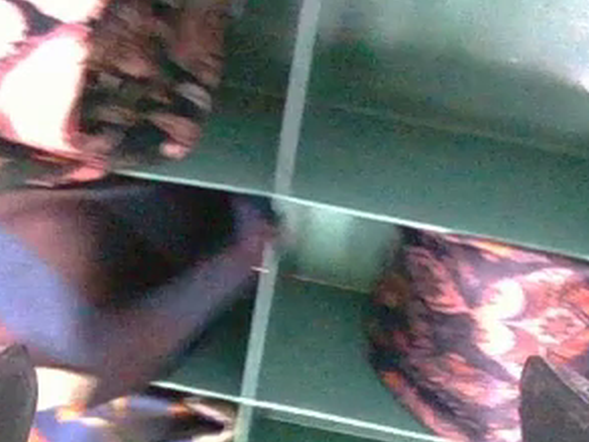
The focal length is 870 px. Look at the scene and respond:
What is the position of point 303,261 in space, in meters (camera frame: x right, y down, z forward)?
(0.003, 0.013, 0.279)

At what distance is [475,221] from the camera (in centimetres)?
20.3

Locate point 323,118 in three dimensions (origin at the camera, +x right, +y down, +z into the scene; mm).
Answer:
(8, -28, 246)

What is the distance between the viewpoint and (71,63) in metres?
0.162

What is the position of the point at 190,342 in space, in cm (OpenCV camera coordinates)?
(-2.7, 3.1, 22.4)

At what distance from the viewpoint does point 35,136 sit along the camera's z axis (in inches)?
6.63

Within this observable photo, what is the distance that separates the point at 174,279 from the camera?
218 millimetres

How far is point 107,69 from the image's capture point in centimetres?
22.1

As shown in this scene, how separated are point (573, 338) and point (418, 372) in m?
0.040

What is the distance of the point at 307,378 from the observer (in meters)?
0.235

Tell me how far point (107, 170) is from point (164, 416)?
6.9 cm

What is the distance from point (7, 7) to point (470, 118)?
0.452 feet

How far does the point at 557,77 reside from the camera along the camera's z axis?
246 mm

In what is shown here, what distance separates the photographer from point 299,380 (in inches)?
9.23

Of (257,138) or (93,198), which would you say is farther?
(257,138)

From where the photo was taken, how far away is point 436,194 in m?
0.212

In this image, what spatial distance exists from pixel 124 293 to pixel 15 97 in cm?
6.4

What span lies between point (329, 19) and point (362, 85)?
0.021m

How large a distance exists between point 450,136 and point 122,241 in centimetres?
10.0
